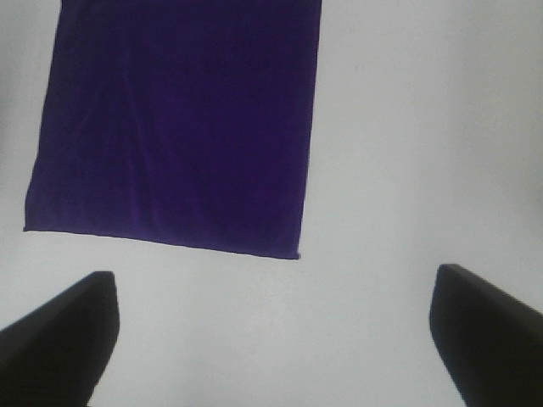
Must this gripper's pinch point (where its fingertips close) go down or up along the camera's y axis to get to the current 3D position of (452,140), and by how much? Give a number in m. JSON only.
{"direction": "up", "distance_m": 0.074}

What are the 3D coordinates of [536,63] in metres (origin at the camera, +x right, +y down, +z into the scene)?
(0.227, -0.108, 0.367)

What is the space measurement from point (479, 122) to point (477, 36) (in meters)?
0.08

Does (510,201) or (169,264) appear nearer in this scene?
(510,201)

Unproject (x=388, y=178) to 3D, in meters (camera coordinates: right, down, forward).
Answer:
(0.106, -0.009, 0.386)

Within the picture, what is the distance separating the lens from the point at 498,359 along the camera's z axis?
0.09 meters

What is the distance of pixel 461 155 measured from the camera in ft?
1.22

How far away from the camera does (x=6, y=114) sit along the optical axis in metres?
0.51

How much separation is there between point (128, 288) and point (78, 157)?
0.16 meters

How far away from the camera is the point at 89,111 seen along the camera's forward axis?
48.4cm

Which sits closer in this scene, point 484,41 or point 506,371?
point 506,371

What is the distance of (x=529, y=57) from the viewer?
36.9 cm

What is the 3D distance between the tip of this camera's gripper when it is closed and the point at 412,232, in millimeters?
284

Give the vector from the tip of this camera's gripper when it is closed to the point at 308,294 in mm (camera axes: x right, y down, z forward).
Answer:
(34, 67, 275)

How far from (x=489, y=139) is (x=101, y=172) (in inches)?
15.42

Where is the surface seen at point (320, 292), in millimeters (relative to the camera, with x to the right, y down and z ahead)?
(45, 96, 392)

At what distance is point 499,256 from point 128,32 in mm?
433

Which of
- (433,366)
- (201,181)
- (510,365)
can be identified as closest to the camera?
(510,365)

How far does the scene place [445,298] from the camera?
112mm

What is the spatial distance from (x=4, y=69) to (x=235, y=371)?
441mm

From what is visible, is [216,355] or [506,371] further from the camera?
[216,355]

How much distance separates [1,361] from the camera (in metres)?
0.07

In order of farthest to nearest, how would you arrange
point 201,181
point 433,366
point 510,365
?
point 201,181 > point 433,366 > point 510,365

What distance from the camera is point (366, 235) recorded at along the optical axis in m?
0.39

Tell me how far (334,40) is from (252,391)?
0.34 m

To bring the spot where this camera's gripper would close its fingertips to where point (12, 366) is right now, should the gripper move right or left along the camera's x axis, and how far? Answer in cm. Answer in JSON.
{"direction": "left", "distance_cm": 4.5}

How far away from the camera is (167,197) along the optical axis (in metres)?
0.45
